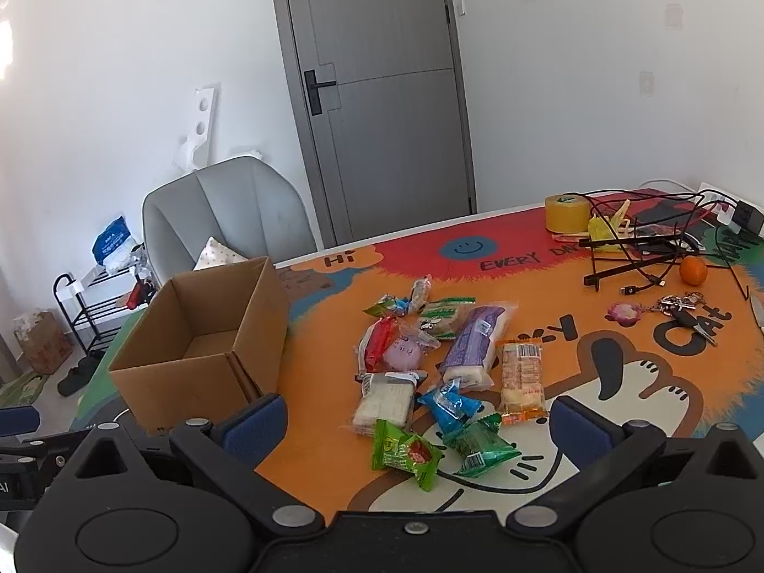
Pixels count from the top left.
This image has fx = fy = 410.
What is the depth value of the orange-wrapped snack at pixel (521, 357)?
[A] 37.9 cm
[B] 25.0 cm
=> [A] 37.9 cm
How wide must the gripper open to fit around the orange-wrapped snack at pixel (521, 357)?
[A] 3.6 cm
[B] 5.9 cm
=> [A] 3.6 cm
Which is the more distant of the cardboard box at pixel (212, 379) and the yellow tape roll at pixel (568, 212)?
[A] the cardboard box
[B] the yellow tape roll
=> [B] the yellow tape roll
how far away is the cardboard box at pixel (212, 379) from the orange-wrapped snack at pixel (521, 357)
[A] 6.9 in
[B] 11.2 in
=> [B] 11.2 in
